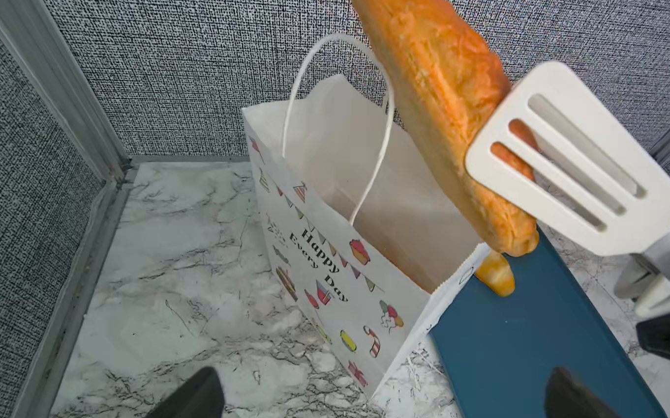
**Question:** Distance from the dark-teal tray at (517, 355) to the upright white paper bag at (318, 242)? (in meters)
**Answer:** 0.340 meters

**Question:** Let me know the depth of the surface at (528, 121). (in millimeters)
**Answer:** 131 millimeters

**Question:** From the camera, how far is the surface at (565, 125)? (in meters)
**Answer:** 0.131 meters

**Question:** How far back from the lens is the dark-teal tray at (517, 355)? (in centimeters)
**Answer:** 43.1 centimeters

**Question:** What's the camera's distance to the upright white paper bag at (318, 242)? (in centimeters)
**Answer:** 29.6 centimeters

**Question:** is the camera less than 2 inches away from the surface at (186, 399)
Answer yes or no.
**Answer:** no

